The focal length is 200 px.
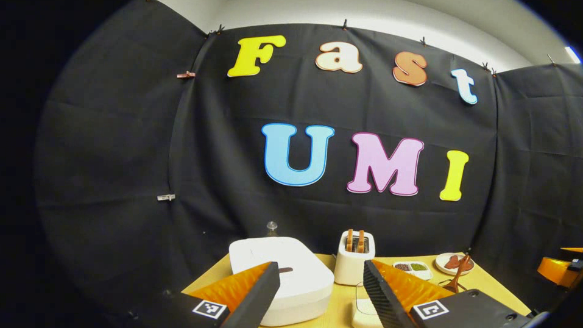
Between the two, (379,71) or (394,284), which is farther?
(379,71)

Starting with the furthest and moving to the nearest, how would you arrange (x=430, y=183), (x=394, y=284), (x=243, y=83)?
1. (x=243, y=83)
2. (x=430, y=183)
3. (x=394, y=284)

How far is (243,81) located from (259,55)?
0.612ft

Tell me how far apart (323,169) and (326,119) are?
0.253 metres

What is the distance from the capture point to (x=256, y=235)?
86.1 cm

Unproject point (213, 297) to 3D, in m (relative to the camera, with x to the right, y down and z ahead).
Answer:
(-0.049, 0.084, 0.080)

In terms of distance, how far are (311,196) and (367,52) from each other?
880mm

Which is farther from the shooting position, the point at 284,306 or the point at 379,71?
the point at 379,71

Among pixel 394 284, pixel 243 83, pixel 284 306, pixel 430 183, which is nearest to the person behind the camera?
pixel 394 284

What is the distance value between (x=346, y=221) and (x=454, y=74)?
107.0 cm

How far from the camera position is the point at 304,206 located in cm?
84.8

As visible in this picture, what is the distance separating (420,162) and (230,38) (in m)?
1.339

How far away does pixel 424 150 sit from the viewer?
0.731 meters

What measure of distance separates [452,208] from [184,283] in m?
1.477

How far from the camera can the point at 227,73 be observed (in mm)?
911

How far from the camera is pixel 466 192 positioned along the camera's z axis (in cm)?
64.6

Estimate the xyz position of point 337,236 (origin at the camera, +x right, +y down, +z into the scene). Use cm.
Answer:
(20.6, 38.2, 82.1)

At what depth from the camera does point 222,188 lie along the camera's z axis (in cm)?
88.0

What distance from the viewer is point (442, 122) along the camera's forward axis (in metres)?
0.703

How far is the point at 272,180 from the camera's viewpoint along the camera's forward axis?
0.871 m

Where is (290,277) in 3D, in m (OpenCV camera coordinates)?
(-0.012, 0.278, 0.357)

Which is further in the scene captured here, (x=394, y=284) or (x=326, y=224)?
(x=326, y=224)

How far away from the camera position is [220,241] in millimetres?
904
